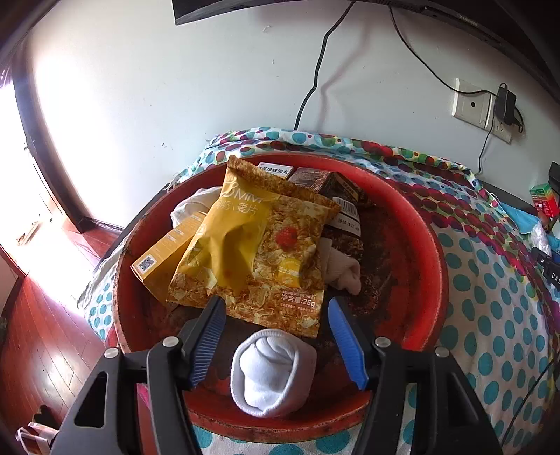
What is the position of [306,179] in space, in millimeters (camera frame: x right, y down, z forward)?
(34, -69, 229)

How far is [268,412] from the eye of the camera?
0.298ft

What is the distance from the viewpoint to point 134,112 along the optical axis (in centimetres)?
47.8

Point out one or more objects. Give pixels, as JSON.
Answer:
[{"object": "spotted cloth", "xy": [490, 315]}]

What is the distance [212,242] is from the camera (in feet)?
0.498

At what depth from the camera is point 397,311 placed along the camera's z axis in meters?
0.165

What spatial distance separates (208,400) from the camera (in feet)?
0.396

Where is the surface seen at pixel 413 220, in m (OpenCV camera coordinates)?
(0.150, -0.023, 0.199)

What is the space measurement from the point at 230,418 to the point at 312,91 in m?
0.474

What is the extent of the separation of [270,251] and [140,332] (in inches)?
5.58

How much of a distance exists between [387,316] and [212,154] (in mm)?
387

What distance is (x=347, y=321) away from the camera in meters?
0.088

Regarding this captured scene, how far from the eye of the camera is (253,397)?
0.320 feet

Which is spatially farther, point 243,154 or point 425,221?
point 243,154

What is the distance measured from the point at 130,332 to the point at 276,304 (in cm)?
12.8

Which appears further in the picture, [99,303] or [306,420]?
[99,303]

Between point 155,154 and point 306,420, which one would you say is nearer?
point 306,420

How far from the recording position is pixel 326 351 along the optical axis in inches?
5.96
